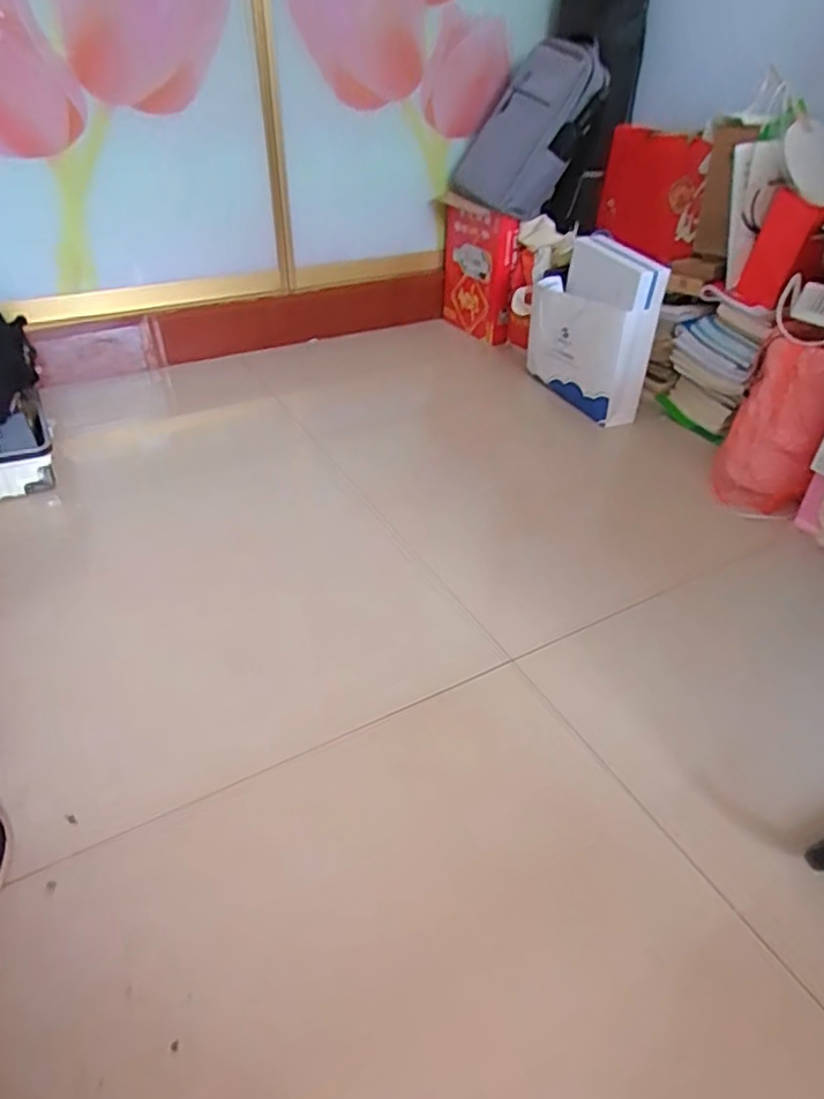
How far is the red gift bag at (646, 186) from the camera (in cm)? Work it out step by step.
Opposite edges: (688, 134), (663, 264)
True size ≈ 33.0 cm
Apparent size = √((688 − 663)² + (264 − 134)²) = 132 px
Focal length ≈ 650 px
Depth = focal length × true size ÷ apparent size = 650 × 33.0 ÷ 132 = 162.5 cm
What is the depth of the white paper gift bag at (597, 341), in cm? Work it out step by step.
Opposite edges: (612, 239), (572, 405)
True size ≈ 39.0 cm
Apparent size = √((612 − 572)² + (405 − 239)²) = 171 px
Depth = focal length × true size ÷ apparent size = 650 × 39.0 ÷ 171 = 148.2 cm
